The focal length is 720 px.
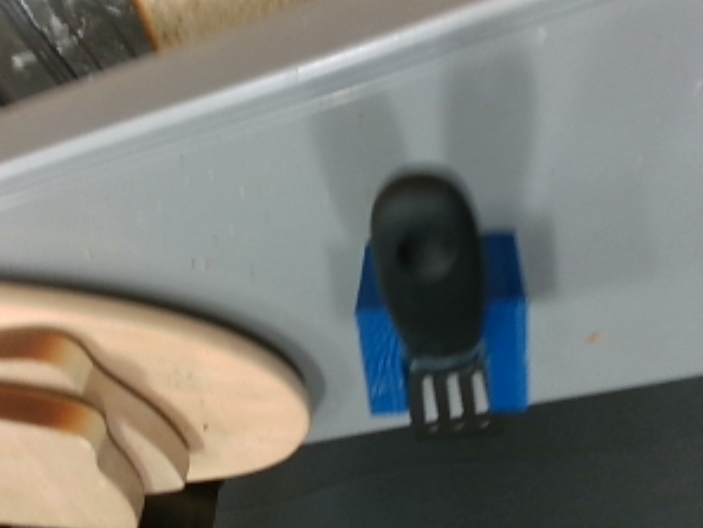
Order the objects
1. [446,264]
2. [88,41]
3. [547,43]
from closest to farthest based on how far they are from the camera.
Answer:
[446,264]
[547,43]
[88,41]

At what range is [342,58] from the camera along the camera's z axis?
0.194 metres

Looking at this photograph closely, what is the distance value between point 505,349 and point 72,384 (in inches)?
5.67

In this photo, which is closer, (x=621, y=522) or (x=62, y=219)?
(x=62, y=219)

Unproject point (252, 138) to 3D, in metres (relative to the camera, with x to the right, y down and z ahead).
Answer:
(-0.029, -0.037, 0.212)

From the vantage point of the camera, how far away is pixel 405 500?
1.550ft

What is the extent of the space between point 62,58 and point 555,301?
0.282 m

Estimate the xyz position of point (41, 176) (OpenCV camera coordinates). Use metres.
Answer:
(-0.096, -0.027, 0.228)

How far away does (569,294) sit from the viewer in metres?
0.258

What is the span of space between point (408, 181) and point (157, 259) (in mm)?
132

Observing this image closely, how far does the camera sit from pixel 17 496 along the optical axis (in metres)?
0.286

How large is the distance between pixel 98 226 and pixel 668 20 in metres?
0.180

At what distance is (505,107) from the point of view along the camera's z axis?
0.657 ft

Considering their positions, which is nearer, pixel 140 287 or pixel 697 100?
pixel 697 100

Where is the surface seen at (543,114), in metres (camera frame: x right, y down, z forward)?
(0.054, -0.042, 0.202)

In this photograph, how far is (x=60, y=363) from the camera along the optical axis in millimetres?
245

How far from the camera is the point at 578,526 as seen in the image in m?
0.424

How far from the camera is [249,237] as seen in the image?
0.242 m

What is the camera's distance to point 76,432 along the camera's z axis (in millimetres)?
243

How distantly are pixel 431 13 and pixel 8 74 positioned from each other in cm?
25.2

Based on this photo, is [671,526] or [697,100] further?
[671,526]

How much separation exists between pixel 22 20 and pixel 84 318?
7.62 inches

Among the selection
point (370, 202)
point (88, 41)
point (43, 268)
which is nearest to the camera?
point (370, 202)
